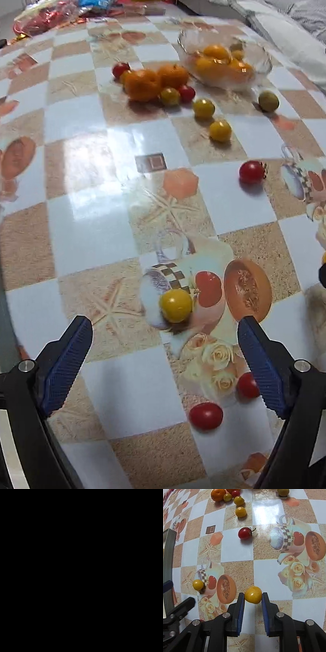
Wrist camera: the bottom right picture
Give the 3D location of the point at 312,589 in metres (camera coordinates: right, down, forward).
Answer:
(0.105, 0.029, 0.129)

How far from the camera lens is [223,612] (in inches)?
6.81

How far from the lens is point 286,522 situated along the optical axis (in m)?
0.152

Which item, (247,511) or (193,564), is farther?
(193,564)

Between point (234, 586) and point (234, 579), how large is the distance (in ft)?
0.037

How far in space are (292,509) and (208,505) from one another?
0.205 metres

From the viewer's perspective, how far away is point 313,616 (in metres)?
0.122

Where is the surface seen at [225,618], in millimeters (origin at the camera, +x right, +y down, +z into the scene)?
(-16, 38, 73)

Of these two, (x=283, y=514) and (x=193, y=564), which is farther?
(x=193, y=564)

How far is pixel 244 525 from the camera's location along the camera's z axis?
17.6cm

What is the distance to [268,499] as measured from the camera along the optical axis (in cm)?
16.7

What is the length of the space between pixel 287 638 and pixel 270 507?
204 millimetres

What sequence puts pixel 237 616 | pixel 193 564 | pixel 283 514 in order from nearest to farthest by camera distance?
1. pixel 237 616
2. pixel 283 514
3. pixel 193 564

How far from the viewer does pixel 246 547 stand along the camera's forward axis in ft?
0.558

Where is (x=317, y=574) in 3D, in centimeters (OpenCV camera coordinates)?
(11.5, 0.7, 12.8)

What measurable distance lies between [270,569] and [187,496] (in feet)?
1.353

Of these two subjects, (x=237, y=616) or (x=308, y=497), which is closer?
(x=237, y=616)

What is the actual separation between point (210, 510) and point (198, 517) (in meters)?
0.039

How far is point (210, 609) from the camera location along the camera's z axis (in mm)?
183

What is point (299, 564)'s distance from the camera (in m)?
0.140

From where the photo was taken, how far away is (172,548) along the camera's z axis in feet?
0.769

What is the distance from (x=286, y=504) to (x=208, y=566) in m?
0.199

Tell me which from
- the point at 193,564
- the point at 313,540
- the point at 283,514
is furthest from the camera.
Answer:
the point at 193,564
